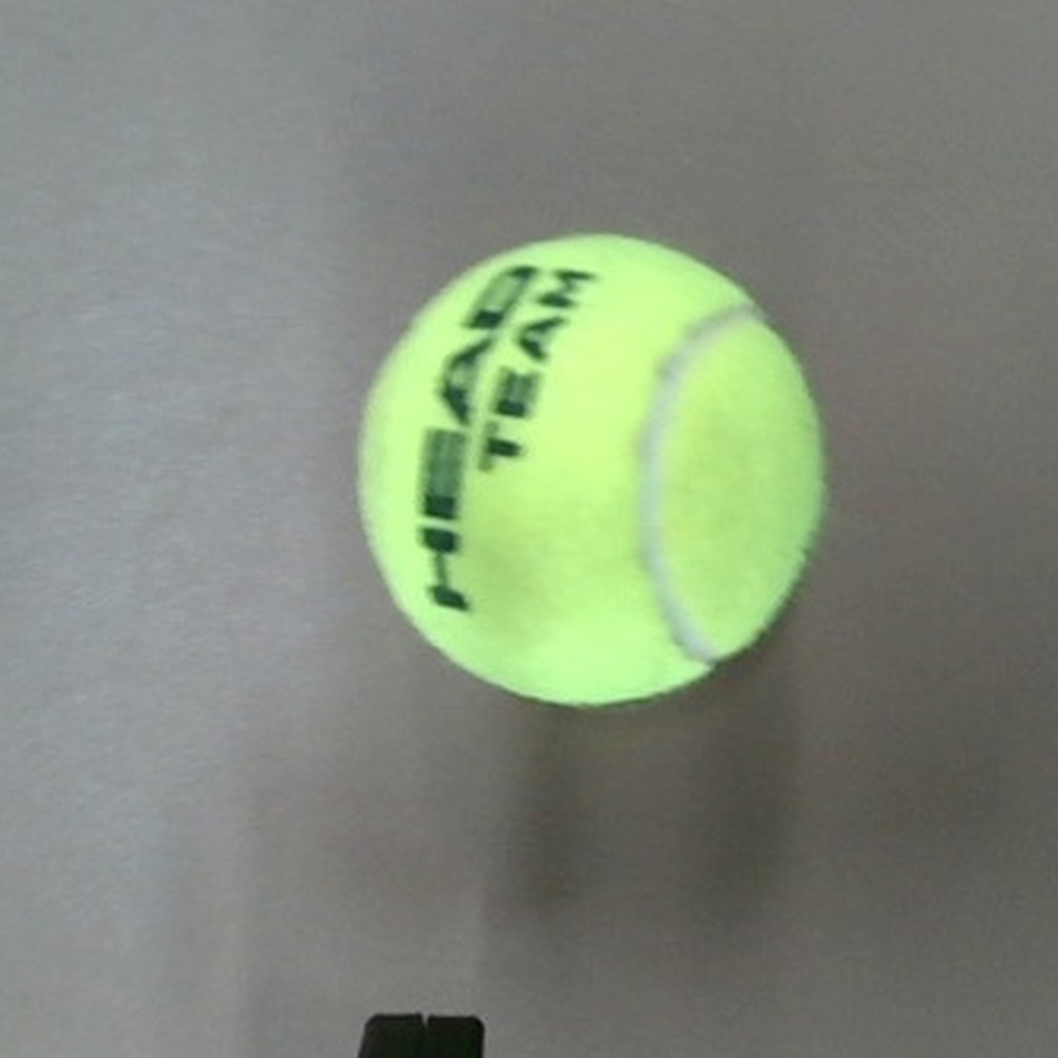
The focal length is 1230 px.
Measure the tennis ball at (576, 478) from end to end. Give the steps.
Real span ≈ 6.3 cm
Edge pixels: (396, 602), (780, 339)
Span in the image = √((780 - 396)² + (602 - 339)²) = 465 px
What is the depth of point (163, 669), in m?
0.21
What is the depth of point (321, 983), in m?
0.21
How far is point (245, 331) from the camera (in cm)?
20.3
